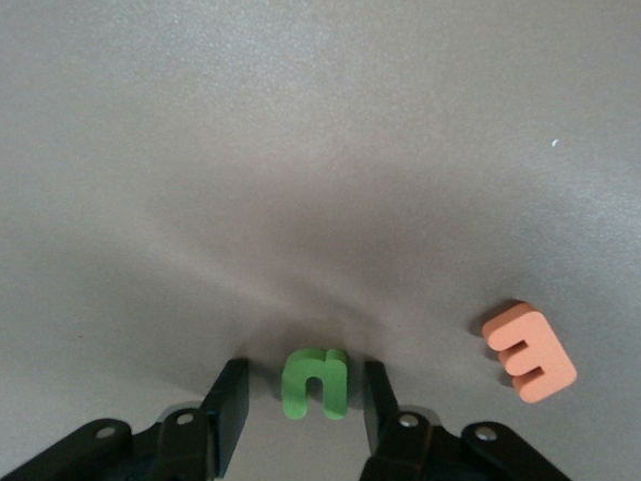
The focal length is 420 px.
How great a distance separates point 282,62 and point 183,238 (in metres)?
0.067

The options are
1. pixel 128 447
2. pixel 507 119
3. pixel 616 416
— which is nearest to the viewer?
pixel 128 447

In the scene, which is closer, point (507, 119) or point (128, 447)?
point (128, 447)

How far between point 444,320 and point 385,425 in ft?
0.155

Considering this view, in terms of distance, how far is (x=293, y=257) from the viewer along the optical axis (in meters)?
0.147

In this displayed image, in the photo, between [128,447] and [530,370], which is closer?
[128,447]

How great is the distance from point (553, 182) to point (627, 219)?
2.8 centimetres

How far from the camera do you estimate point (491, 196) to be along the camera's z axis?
137 mm

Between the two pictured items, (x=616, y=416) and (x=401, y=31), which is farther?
(x=616, y=416)

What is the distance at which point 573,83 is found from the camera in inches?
5.02

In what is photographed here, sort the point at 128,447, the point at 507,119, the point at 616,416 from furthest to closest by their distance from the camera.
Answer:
1. the point at 616,416
2. the point at 507,119
3. the point at 128,447

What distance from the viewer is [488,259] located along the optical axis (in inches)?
5.60

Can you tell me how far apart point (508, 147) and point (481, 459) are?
3.60 inches

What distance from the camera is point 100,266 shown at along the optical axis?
0.152 meters

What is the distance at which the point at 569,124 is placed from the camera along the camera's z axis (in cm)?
13.0

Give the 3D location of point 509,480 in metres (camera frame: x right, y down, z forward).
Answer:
(0.041, 0.052, 0.090)

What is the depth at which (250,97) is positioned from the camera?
13.5cm

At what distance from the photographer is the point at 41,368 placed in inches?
6.44

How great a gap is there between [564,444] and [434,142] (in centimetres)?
12.4

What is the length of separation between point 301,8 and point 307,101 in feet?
0.090

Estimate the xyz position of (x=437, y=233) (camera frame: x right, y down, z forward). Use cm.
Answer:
(4.0, -0.2, 14.1)

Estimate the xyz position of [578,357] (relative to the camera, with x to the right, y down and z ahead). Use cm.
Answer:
(9.3, 4.2, 14.8)

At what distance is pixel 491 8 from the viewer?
0.124m
